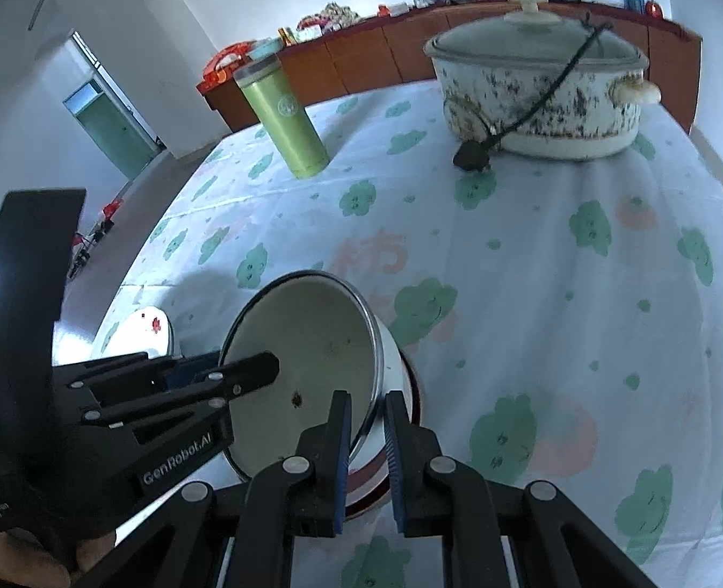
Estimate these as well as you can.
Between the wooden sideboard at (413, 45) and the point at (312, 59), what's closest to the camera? wooden sideboard at (413, 45)
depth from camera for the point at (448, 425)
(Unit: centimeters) 20.5
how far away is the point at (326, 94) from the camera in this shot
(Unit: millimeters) 2089
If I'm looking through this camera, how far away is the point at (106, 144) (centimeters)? 409.0
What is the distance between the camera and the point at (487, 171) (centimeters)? 33.1
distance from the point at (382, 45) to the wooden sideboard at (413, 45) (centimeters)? 19.8
